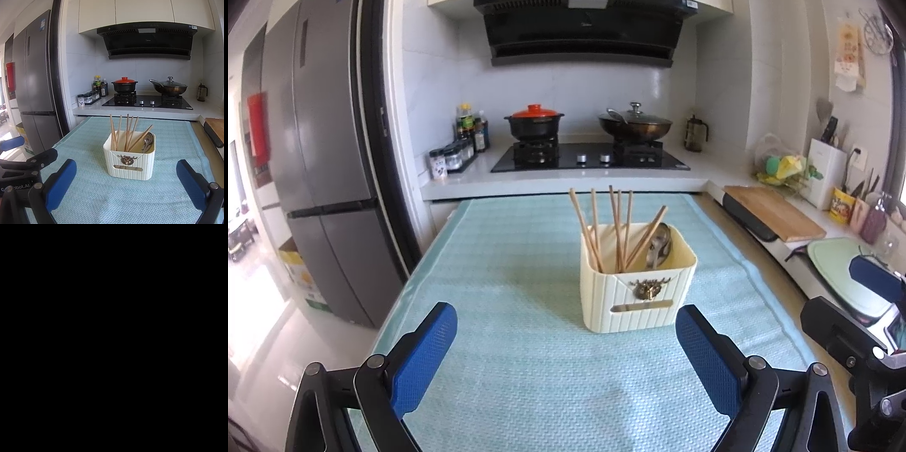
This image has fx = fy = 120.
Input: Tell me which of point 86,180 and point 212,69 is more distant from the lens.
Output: I think point 212,69.
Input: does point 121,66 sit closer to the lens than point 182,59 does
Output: No
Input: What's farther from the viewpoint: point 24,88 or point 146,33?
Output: The more distant is point 24,88.
